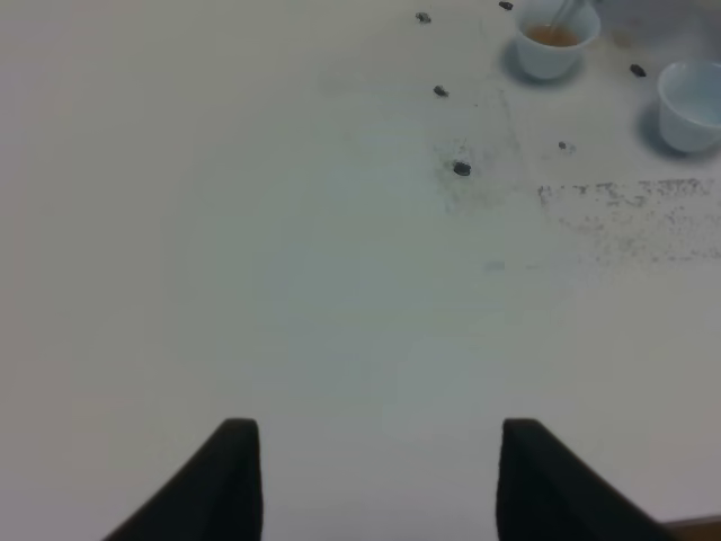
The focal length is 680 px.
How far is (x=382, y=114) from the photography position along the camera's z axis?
1.492 feet

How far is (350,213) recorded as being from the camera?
1.343 ft

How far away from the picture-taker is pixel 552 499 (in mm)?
94

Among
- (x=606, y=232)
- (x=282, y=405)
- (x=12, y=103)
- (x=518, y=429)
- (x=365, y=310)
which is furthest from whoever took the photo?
(x=12, y=103)

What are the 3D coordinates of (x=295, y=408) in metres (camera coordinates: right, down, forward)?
(-0.036, 0.067, 0.342)

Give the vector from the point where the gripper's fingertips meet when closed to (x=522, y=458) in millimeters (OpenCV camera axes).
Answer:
(21, -2, -17)

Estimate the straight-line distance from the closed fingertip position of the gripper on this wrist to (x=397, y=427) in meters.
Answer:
0.221

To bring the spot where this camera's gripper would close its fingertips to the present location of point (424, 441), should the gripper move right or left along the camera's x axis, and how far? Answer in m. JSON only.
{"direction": "right", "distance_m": 0.025}

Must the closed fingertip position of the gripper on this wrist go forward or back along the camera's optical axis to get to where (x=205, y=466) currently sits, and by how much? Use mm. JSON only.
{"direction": "back", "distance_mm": 24}

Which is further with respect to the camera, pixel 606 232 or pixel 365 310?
pixel 606 232

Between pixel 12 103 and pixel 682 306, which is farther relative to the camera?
pixel 12 103

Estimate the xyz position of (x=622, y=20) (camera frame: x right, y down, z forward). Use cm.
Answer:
(19.2, -19.1, 51.9)

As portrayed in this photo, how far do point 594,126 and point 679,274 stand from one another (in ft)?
0.389

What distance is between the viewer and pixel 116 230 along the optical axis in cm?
39.6

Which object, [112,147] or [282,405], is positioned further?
[112,147]

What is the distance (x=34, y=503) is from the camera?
31.3 cm

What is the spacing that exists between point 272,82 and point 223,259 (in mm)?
146

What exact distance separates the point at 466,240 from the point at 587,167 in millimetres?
101

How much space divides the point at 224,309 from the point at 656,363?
232mm

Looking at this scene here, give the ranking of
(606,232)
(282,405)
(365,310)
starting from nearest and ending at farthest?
(282,405), (365,310), (606,232)

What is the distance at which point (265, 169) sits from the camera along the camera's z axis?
16.73 inches

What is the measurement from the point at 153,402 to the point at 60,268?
0.329 ft

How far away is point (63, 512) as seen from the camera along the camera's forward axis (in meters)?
0.311

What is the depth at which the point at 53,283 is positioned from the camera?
37.5cm

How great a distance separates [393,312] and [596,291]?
0.381 feet

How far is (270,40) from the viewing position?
49.0cm

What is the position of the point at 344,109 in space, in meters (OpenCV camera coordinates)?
(-0.015, -0.110, 0.456)
